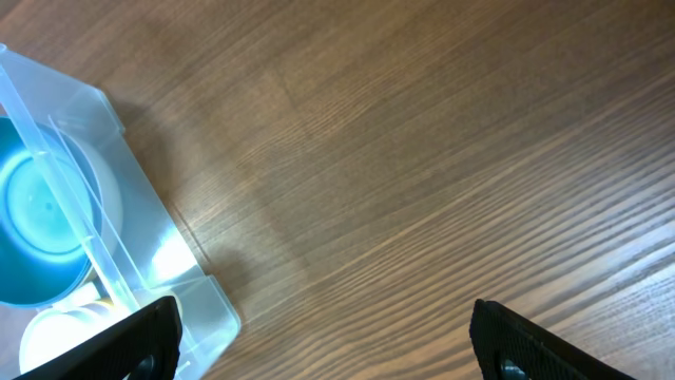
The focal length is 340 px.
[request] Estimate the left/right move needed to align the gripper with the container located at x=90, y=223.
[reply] 7.5 inches to the left.
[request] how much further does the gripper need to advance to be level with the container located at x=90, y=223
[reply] 6.0 inches.
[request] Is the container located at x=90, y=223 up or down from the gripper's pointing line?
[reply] Down.
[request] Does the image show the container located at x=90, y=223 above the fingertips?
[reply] Yes.
